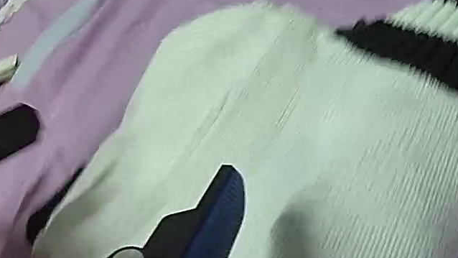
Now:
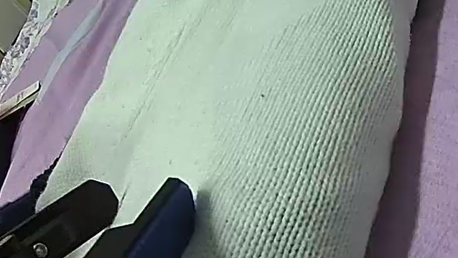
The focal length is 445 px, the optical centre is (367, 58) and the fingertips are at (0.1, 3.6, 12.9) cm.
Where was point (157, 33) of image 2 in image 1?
[194, 90]
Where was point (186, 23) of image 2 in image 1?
[231, 91]
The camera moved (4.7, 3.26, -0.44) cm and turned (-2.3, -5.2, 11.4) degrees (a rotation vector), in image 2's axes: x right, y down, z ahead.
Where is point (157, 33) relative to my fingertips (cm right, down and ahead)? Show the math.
Match in image 1: (194, 90)
Lens distortion: too large to triangulate
Estimated depth ≈ 20.6 cm
Right of the camera ≈ -10.6 cm
Down from the camera ≈ -1.2 cm
Offset = (right, down, depth) - fingertips = (-10.6, -1.2, 20.6) - (0.1, 3.6, 12.9) = (-10.7, -4.8, 7.7) cm
Between the fingers? no
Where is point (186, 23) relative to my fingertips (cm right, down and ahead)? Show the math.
Match in image 1: (231, 91)
Lens distortion: too large to triangulate
Estimated depth ≈ 19.8 cm
Right of the camera ≈ -8.6 cm
Down from the camera ≈ -1.6 cm
Offset = (right, down, depth) - fingertips = (-8.6, -1.6, 19.8) - (0.1, 3.6, 12.9) = (-8.7, -5.2, 6.9) cm
Between the fingers? no
